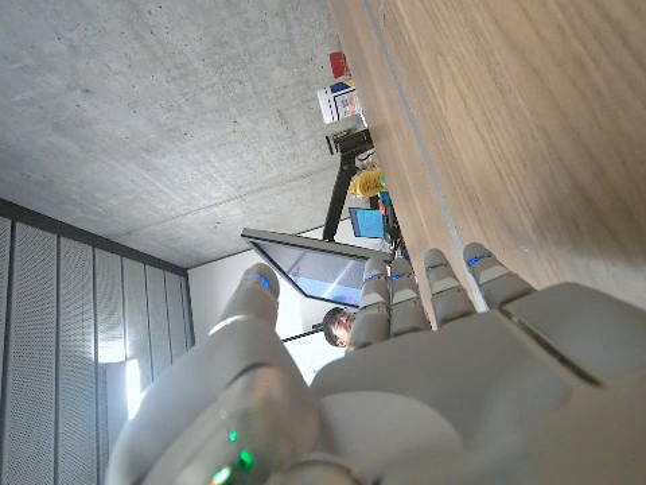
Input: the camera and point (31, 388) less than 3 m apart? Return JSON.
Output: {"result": true}
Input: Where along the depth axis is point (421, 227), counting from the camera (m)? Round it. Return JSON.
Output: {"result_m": 0.4}
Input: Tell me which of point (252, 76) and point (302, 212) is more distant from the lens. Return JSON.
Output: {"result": "point (302, 212)"}
